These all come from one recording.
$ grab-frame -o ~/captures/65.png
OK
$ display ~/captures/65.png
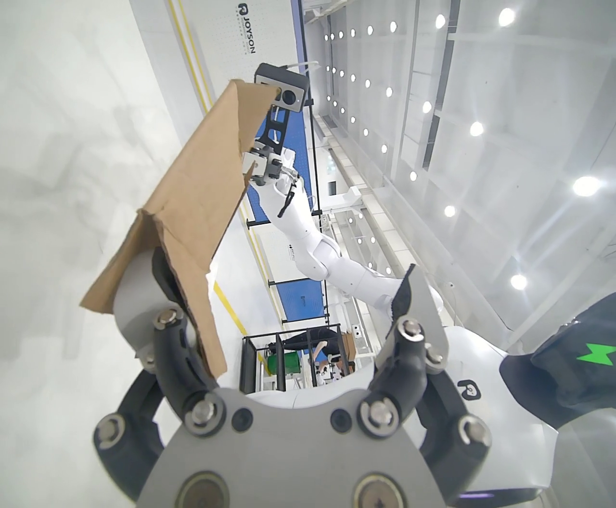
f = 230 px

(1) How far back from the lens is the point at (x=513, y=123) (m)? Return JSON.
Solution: {"answer_m": 2.84}
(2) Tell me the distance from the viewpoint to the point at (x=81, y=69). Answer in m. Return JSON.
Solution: {"answer_m": 0.25}
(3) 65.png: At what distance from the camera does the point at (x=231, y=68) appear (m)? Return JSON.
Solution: {"answer_m": 2.29}
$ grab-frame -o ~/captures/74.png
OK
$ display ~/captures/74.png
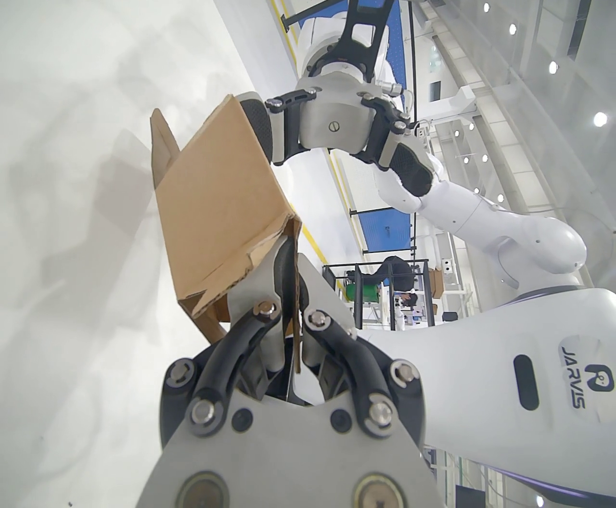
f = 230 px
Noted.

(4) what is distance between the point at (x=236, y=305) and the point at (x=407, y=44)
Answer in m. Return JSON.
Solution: {"answer_m": 3.40}
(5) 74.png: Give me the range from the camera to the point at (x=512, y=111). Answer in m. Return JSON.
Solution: {"answer_m": 3.91}
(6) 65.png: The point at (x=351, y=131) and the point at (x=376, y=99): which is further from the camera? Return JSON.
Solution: {"answer": "point at (x=351, y=131)"}
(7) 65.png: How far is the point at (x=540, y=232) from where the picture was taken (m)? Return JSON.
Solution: {"answer_m": 2.82}
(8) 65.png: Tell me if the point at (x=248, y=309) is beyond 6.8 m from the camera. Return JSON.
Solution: {"answer": false}
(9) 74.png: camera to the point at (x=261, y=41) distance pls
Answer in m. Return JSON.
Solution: {"answer_m": 1.75}
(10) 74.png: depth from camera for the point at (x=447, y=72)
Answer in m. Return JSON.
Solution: {"answer_m": 4.60}
